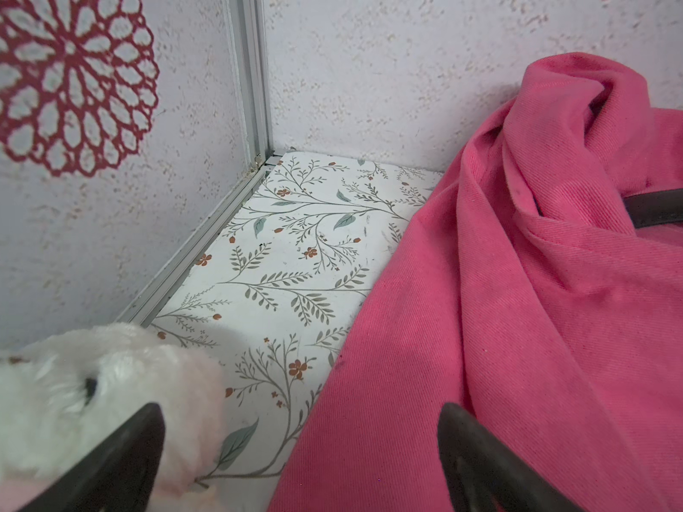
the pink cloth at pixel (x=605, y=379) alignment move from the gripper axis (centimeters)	right 18 and down 5
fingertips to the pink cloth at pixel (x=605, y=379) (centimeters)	20
